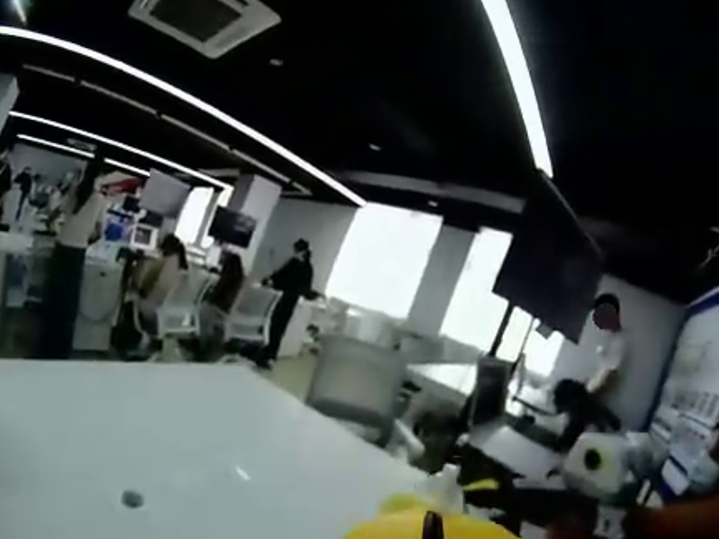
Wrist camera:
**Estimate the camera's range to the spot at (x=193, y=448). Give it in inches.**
24.5 inches.

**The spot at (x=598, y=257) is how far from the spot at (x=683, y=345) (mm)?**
3327 millimeters.

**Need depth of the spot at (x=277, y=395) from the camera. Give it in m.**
1.088 meters.

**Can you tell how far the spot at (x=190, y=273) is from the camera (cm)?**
256.8 centimeters.

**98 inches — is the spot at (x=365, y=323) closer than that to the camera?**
No.

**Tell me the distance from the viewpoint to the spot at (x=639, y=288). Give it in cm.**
351.6 centimeters.

